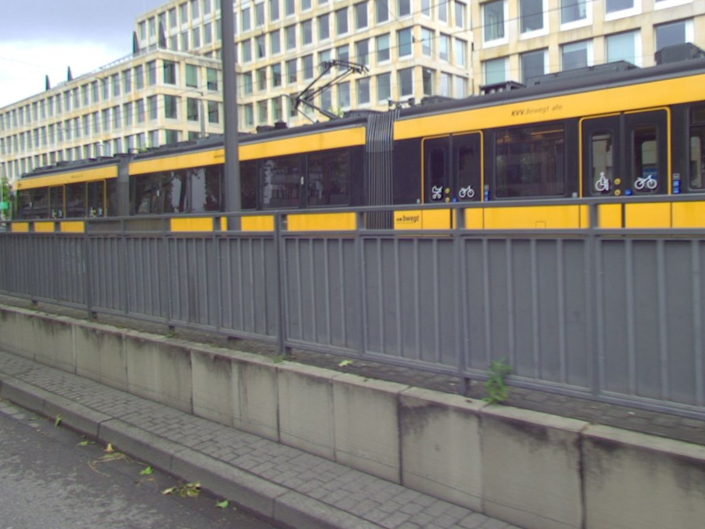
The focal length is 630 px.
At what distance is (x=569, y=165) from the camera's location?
10762mm

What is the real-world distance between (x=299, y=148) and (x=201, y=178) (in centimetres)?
699

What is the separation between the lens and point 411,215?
1328 centimetres

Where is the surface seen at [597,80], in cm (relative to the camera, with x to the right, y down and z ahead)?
(427, -311, 1049)

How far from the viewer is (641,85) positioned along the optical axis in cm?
976

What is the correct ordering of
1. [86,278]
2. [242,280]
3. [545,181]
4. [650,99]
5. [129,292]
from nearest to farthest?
[242,280] < [129,292] < [86,278] < [650,99] < [545,181]

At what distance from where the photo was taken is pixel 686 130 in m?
9.37

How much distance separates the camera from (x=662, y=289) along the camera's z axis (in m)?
2.45

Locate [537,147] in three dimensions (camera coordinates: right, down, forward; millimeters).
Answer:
(3909, -2402, 12885)

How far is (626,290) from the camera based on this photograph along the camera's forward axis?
8.38 feet

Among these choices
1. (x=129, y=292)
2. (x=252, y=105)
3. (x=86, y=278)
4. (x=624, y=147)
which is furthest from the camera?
(x=252, y=105)

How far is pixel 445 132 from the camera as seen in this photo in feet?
41.2

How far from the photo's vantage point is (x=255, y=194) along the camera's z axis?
689 inches

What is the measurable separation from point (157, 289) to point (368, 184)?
958 centimetres

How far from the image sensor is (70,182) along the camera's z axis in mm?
25242

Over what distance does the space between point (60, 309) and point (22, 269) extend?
89cm

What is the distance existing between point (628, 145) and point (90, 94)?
7996 centimetres

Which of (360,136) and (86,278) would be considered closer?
(86,278)

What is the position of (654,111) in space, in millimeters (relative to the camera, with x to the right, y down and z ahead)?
(4865, -2385, 9650)

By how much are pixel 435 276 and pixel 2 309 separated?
612 cm

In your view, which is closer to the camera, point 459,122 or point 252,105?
point 459,122

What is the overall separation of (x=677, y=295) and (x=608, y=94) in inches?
348

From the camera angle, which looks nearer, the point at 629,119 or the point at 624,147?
the point at 629,119
